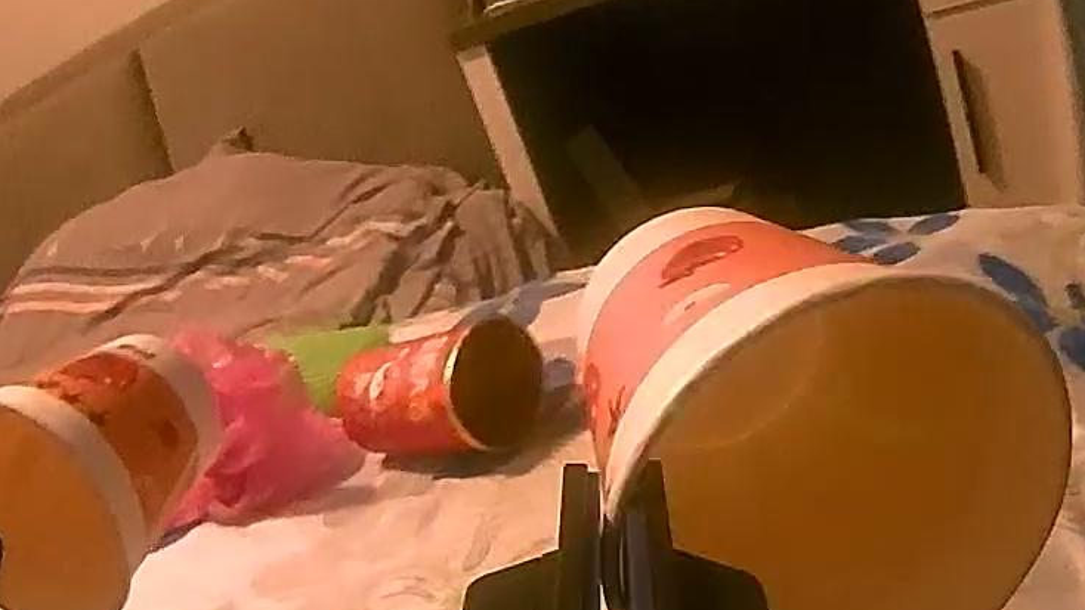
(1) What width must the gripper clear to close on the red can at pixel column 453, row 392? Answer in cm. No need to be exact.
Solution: 5
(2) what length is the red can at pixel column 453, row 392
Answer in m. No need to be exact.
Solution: 0.10
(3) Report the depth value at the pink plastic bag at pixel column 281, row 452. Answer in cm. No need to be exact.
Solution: 42
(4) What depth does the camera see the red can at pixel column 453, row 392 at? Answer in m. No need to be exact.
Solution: 0.38
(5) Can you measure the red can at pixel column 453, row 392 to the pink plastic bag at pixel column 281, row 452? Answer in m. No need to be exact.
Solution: 0.11
